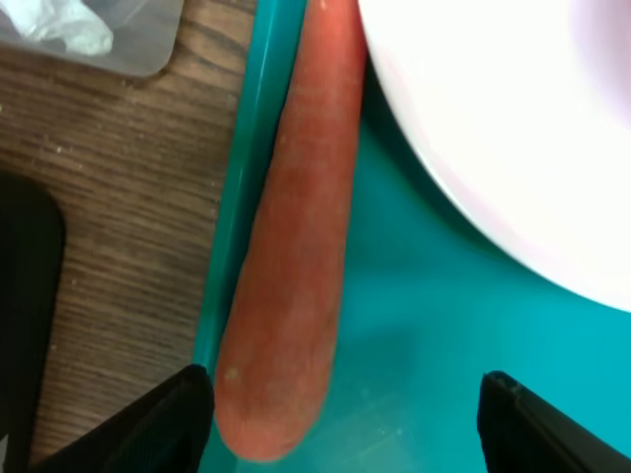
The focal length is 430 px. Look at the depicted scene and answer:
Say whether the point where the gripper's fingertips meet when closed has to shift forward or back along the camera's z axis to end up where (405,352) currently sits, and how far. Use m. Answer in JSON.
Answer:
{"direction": "forward", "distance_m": 0.037}

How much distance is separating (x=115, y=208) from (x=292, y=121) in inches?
2.60

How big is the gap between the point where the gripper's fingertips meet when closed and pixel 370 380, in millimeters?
43

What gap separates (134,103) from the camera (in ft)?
0.430

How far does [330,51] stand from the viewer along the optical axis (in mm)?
105

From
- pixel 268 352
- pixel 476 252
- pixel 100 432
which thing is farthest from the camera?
pixel 476 252

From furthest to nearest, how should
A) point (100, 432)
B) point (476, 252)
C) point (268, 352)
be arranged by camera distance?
point (476, 252) → point (268, 352) → point (100, 432)

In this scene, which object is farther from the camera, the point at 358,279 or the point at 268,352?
the point at 358,279

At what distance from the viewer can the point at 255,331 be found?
10.6 centimetres

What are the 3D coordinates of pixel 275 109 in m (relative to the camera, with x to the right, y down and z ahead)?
(-0.011, -0.035, 0.120)

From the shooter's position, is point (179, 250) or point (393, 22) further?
point (179, 250)

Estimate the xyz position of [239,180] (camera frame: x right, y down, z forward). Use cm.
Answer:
(-2.1, -1.6, 12.2)

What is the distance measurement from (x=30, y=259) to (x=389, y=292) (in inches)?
3.96

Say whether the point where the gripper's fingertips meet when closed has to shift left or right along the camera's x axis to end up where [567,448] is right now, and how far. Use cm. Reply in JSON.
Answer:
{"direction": "right", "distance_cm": 3.0}

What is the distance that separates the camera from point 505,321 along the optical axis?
0.127 metres

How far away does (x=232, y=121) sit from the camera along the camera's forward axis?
0.130 meters

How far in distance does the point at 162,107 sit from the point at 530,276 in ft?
0.400

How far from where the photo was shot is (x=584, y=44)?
0.110 m

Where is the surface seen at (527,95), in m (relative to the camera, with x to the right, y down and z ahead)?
(0.059, -0.039, 0.114)

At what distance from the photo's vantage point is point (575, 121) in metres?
0.113

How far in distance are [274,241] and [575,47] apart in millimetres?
97

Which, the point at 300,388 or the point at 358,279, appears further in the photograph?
the point at 358,279

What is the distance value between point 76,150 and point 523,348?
15.0 centimetres

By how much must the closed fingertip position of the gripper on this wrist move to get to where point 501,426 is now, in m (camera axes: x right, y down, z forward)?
(0.030, 0.003, -0.014)

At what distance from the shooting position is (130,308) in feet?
0.461

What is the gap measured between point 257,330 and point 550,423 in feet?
0.216

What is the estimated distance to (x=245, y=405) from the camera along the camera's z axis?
0.352 ft
